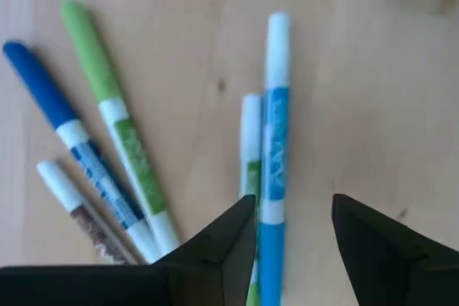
[request] Is the robot's tool lined up with the markers located at (272, 153), allowing 5 cm of error?
[A] No
[B] Yes
[reply] [B]
